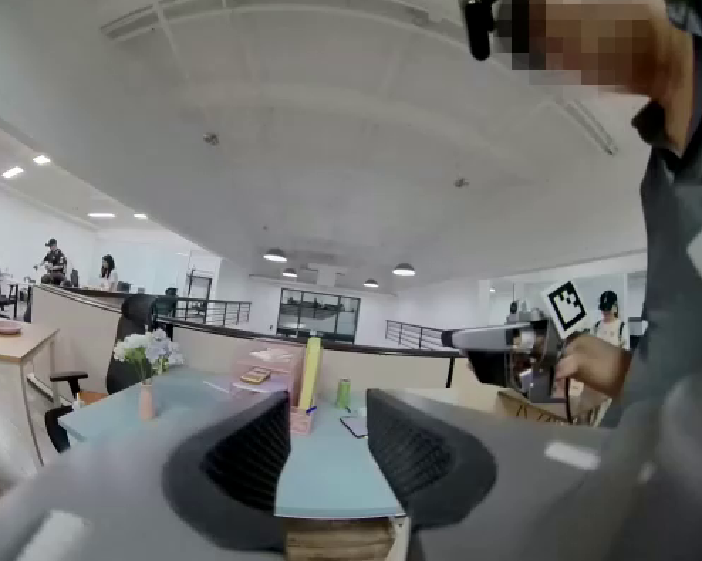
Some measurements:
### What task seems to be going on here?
A person seems to be using hand-held grippers to work with items at an office desk, though the exact task isn't clear.

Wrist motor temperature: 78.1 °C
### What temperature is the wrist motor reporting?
The wrist motor is reporting 78.1 °C.

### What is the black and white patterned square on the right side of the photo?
It looks like a printed tracking marker attached to another gripper device.

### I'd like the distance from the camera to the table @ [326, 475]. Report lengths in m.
0.5 m.

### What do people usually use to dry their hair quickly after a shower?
A hair dryer

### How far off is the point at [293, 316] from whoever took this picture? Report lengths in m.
7.4 m.

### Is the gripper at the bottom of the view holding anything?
No, nothing can be seen held between its two dark jaws.

